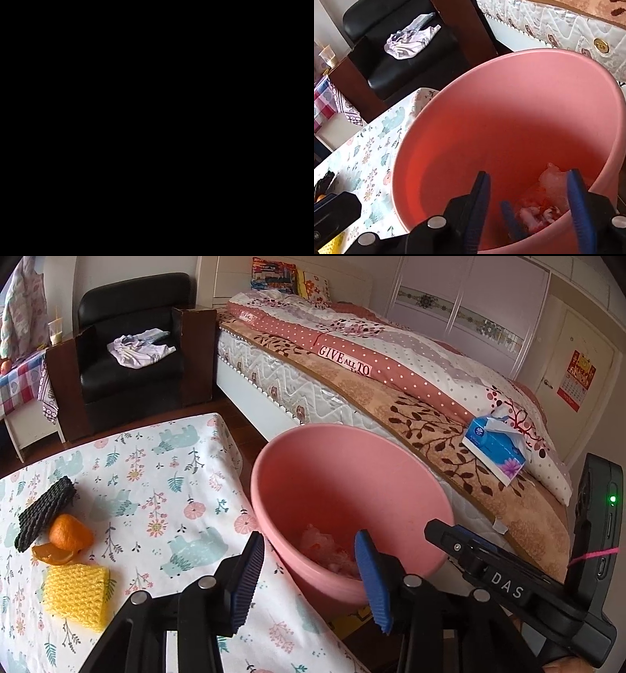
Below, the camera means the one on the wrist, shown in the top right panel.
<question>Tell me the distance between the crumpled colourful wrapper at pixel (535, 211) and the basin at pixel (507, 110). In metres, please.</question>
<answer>about 0.143 m</answer>
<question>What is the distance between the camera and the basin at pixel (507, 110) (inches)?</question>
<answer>about 12.2 in</answer>
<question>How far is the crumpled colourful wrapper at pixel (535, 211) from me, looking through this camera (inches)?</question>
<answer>about 12.3 in</answer>
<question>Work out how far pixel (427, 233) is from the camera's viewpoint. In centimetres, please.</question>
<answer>about 7.6 cm</answer>
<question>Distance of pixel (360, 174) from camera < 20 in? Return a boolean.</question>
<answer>true</answer>
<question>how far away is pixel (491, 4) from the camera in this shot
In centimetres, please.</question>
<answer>about 100.5 cm</answer>
